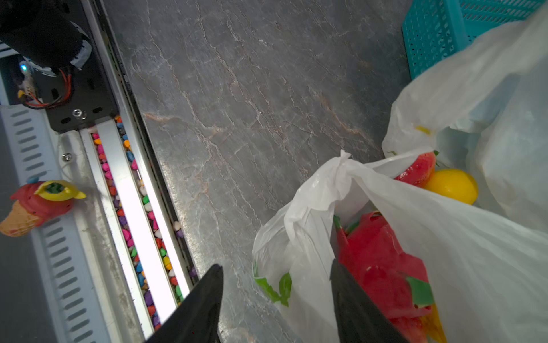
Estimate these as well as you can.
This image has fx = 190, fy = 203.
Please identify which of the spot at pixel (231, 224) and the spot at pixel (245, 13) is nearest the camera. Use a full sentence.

In this photo, of the spot at pixel (231, 224) and the spot at pixel (245, 13), the one closer to the camera is the spot at pixel (231, 224).

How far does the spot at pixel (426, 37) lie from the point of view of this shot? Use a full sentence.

In this image, the depth of the spot at pixel (426, 37) is roughly 274 mm.

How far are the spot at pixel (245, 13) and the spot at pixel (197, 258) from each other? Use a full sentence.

The 3D distance between the spot at pixel (245, 13) and the spot at pixel (197, 258) comes to 339 mm.

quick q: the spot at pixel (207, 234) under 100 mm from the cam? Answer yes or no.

No.

